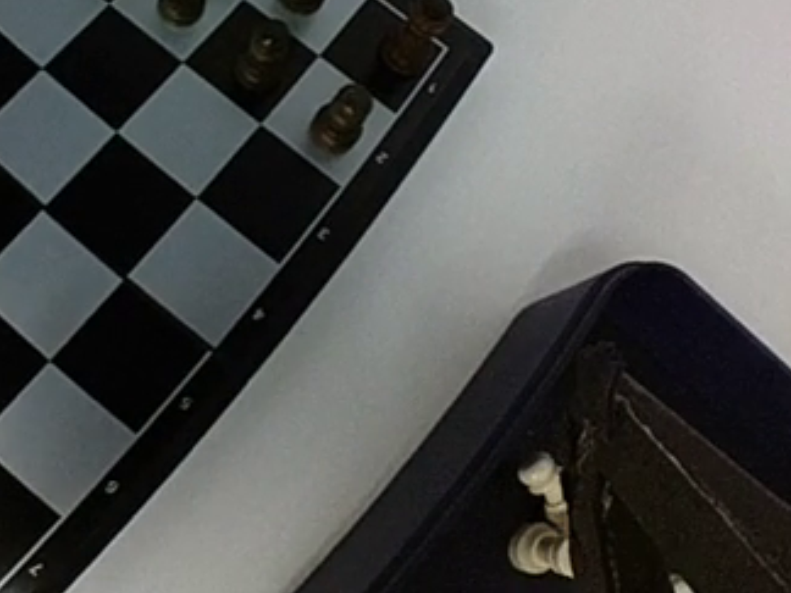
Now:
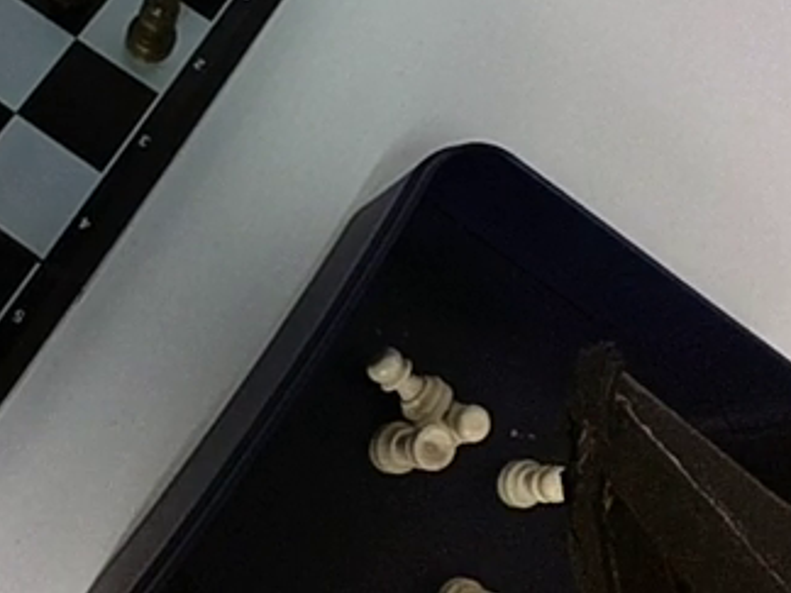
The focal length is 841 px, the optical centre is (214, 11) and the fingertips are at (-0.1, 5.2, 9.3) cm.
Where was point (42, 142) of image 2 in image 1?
[222, 229]
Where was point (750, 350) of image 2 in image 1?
out of view
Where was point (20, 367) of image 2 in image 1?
[181, 453]
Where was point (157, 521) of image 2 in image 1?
out of view
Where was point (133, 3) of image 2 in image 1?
[320, 92]
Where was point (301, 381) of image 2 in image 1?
[470, 497]
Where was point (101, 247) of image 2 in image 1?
[272, 339]
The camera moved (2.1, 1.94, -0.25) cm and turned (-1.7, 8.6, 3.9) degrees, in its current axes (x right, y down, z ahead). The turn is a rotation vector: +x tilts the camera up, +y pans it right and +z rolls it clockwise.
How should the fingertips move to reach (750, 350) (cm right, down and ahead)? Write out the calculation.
Match in image 1: out of view, so can't triangulate
Depth ≈ 21.2 cm
Right of the camera ≈ 16.8 cm
Down from the camera ≈ 10.6 cm
From the fingertips = (right, down, depth) − fingertips = (16.8, 10.6, 21.2) − (-0.1, 5.2, 9.3) = (16.9, 5.4, 11.9) cm
Would closing now pinch that exact spot? no
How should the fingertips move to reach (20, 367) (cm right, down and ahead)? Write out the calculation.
Match in image 1: (181, 453)
Lens distortion: too large to triangulate
Depth ≈ 21.3 cm
Right of the camera ≈ -5.3 cm
Down from the camera ≈ 9.8 cm
From the fingertips = (right, down, depth) − fingertips = (-5.3, 9.8, 21.3) − (-0.1, 5.2, 9.3) = (-5.2, 4.6, 12.0) cm
Would closing now pinch that exact spot? no
